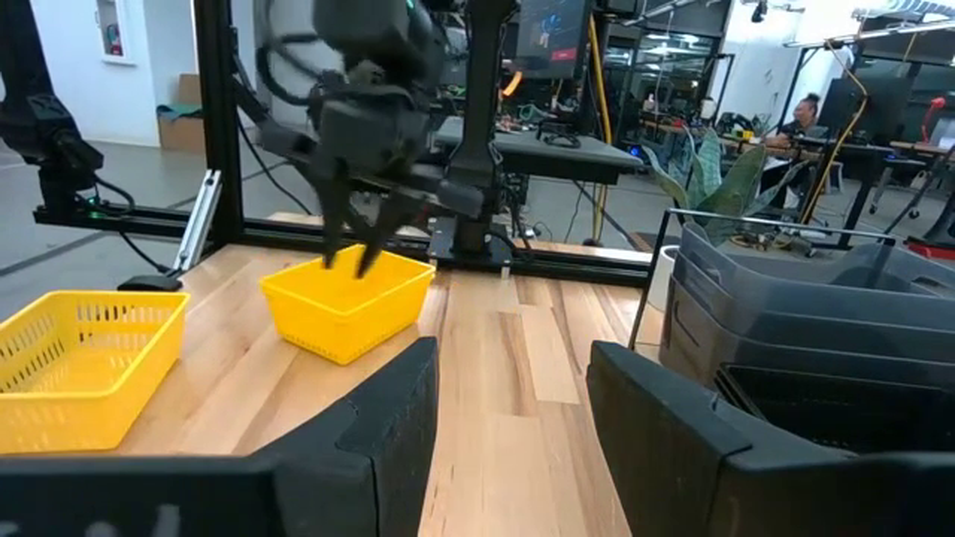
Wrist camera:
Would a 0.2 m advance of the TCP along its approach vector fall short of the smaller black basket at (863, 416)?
no
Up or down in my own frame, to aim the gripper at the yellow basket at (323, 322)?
down
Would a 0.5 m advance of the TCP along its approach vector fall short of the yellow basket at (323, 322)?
no
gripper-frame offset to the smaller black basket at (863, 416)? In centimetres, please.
right by 24.9 cm; down by 15.0 cm; forward by 17.1 cm
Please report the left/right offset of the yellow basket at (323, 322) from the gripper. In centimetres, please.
left by 15.1 cm
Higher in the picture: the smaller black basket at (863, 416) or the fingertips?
the fingertips
